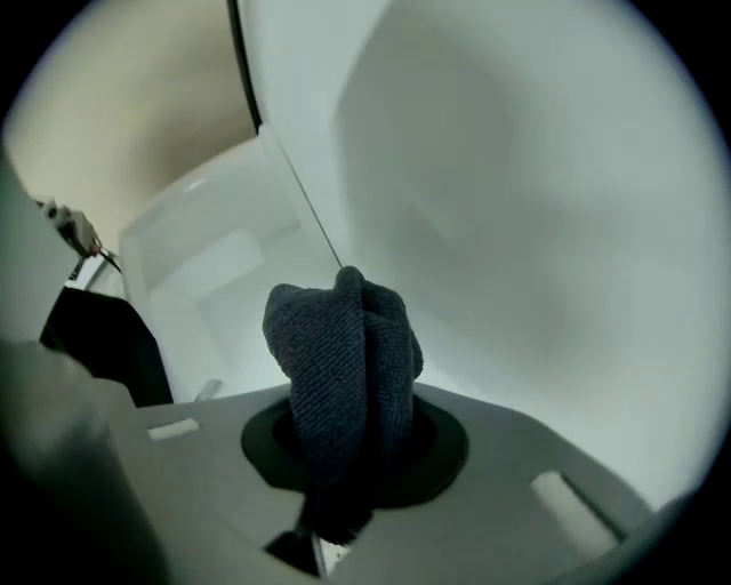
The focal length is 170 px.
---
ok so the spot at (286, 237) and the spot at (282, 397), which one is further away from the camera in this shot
It would be the spot at (286, 237).

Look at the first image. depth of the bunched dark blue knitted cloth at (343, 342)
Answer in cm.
About 6.5 centimeters from the camera.

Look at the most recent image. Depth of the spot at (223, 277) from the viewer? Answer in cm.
35.0 centimeters from the camera.

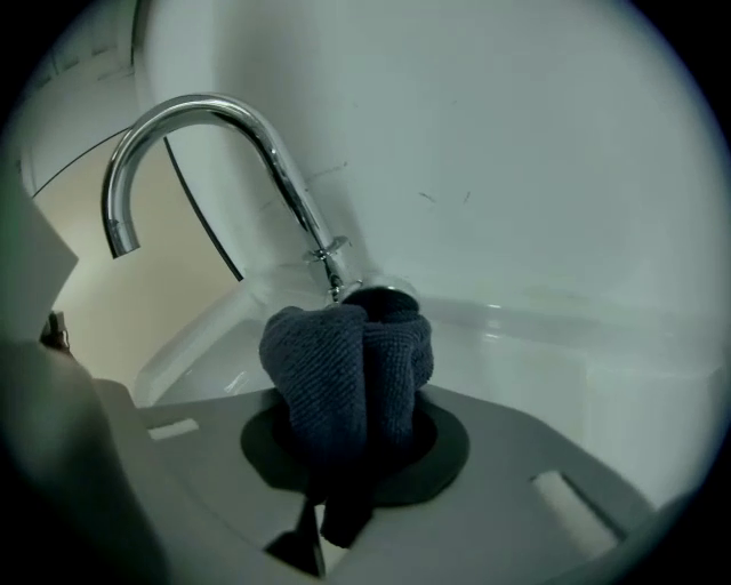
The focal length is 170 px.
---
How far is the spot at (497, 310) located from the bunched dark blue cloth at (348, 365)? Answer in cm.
It comes to 14.4 centimeters.

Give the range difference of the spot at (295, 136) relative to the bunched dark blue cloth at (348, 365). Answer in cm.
by 9.0 centimeters

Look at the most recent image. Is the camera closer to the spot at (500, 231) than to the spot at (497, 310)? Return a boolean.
True

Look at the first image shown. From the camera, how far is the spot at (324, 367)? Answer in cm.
Looks like 6.2 centimeters.

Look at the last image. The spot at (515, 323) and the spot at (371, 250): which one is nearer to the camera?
The spot at (515, 323) is nearer the lens.

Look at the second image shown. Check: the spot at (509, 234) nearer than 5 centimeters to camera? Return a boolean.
False

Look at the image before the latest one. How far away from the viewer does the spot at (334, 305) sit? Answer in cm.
Maybe 7.1 centimeters.

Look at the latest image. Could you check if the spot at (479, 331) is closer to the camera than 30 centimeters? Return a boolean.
True

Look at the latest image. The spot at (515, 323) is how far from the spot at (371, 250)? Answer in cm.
About 16.4 centimeters, straight-line.

